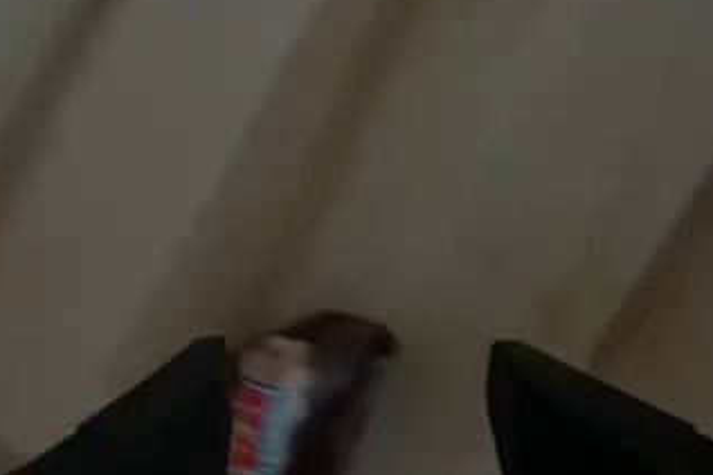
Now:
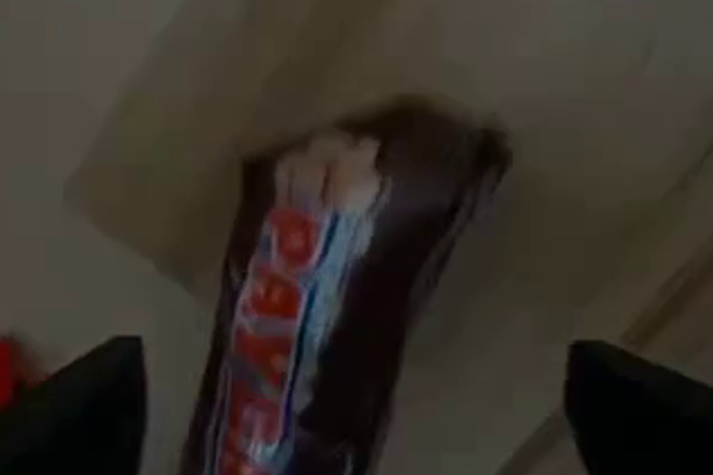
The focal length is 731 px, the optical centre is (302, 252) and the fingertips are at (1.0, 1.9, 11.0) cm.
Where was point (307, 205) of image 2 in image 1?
[261, 386]
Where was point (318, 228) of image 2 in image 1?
[269, 403]
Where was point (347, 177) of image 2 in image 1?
[287, 364]
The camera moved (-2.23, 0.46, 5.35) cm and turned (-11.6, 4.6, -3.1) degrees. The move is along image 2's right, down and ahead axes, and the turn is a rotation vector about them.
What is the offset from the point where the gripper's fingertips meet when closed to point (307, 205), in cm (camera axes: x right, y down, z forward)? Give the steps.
Match in image 1: (261, 386)
Lens distortion: small
Without the rotation = (261, 386) rotated by (11.6, -4.6, 3.1) degrees = (200, 233)
Disparity in x = 200 - 307 = -107 px
Pixels from centre = 200 - 302 = -102 px
Depth = (focal length * move right - pixels from centre * move ahead) / disparity = (731 * (-2.23) - (-102) * 5.35) / (-107) = (-1630.13 - (-545.7)) / (-107) = -1084.43 / (-107) = 10.1 cm
Right of the camera = (x - centre x) * depth / focal length = (307 - 302) * 10.1 / 731 = 0.1 cm
Down from the camera = (y - centre y) * depth / focal length = (205 - 252) * 10.1 / 731 = -0.6 cm
Offset = (right, down, depth) - fingertips = (0.1, -0.6, 10.1) - (1.0, 1.9, 11.0) = (-0.9, -2.5, -0.9) cm
Between the fingers? no
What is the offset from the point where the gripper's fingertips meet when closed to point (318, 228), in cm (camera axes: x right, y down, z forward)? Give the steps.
Match in image 1: (269, 403)
Lens distortion: small
Without the rotation = (269, 403) rotated by (11.6, -4.6, 3.1) degrees = (207, 250)
Disparity in x = 207 - 318 = -111 px
Pixels from centre = 207 - 302 = -95 px
Depth = (focal length * move right - pixels from centre * move ahead) / disparity = (731 * (-2.23) - (-95) * 5.35) / (-111) = (-1630.13 - (-508.25)) / (-111) = -1121.88 / (-111) = 10.1 cm
Right of the camera = (x - centre x) * depth / focal length = (318 - 302) * 10.1 / 731 = 0.2 cm
Down from the camera = (y - centre y) * depth / focal length = (228 - 252) * 10.1 / 731 = -0.3 cm
Offset = (right, down, depth) - fingertips = (0.2, -0.3, 10.1) - (1.0, 1.9, 11.0) = (-0.8, -2.2, -0.9) cm
Between the fingers? no
